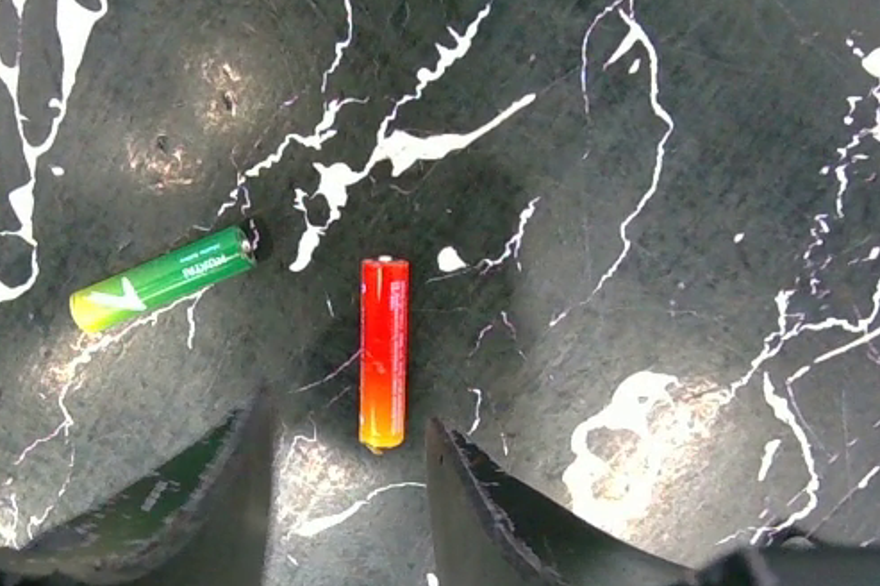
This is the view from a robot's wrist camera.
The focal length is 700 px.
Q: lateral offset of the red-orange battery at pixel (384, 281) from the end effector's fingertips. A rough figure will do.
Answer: Right: 8 millimeters.
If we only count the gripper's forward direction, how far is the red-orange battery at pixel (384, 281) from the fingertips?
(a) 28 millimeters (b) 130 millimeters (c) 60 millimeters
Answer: (a)
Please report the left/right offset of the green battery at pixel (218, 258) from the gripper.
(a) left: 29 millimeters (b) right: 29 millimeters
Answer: (a)
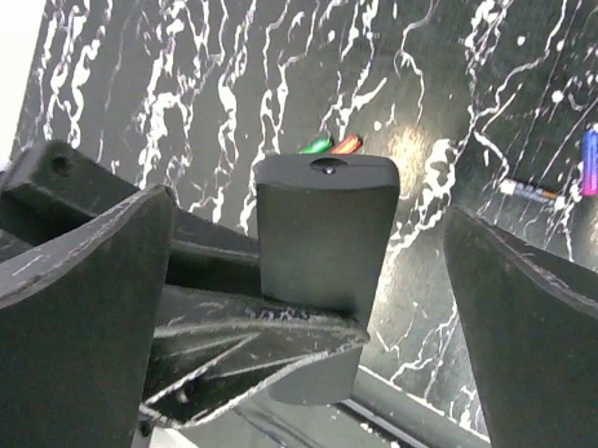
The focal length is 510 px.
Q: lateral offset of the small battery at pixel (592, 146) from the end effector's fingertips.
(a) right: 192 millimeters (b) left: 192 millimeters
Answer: (a)
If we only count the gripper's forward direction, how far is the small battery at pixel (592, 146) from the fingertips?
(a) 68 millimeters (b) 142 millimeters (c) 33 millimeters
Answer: (b)
